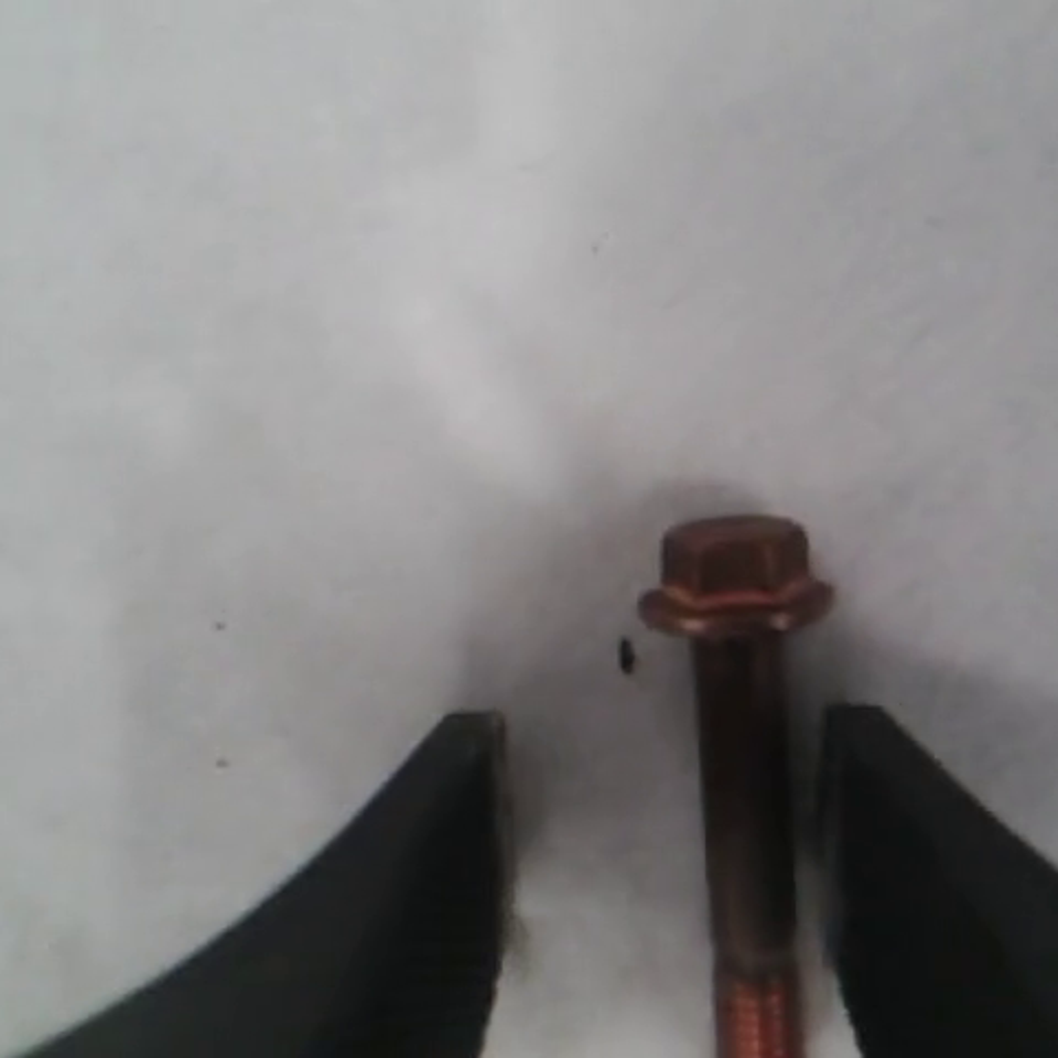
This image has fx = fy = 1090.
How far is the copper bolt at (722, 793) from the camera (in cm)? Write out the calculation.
Physical size ≈ 4.9 cm
Endpoints: (712, 954), (741, 517)
Size in pixels = √((741 - 712)² + (954 - 517)²) = 438 px
Distance = focal length · physical size / size in pixels = 1090 · 4.9 / 438 = 12.2 cm
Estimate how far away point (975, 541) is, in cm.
12.5
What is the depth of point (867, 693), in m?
0.126
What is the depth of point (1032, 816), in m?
0.127
